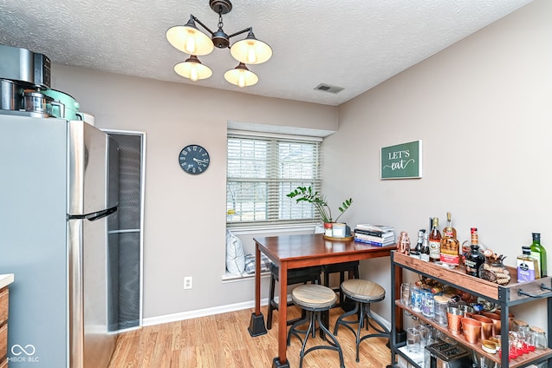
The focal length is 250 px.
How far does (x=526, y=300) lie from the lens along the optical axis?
123 centimetres

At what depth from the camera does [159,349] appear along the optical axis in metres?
2.11

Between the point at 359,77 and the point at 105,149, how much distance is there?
229cm

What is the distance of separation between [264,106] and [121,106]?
1.48 m

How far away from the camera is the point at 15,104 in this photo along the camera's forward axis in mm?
1448

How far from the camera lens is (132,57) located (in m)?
2.06

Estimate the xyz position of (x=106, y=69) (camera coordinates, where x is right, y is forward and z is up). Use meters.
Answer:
(-1.58, 2.29, 1.06)

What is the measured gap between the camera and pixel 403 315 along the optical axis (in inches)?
83.1

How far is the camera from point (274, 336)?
7.56 feet

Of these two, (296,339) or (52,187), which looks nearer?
(52,187)

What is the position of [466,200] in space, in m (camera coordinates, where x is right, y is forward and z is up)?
(1.37, 1.76, -0.11)

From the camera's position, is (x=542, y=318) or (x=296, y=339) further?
(x=296, y=339)

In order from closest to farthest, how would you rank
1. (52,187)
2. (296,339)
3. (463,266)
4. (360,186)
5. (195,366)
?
1. (52,187)
2. (463,266)
3. (195,366)
4. (296,339)
5. (360,186)

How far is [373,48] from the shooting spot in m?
1.90

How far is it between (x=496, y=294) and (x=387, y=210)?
4.00 feet

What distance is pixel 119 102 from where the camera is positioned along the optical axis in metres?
2.38

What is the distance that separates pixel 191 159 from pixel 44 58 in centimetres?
131

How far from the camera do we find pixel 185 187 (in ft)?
8.55

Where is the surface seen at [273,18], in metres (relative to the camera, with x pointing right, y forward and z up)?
(-0.02, 1.56, 1.05)

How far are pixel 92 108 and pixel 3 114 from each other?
1.00m

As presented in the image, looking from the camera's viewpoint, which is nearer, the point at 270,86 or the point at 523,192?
the point at 523,192

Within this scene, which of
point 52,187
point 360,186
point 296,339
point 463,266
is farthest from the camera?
point 360,186

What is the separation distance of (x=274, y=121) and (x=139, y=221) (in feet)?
5.98
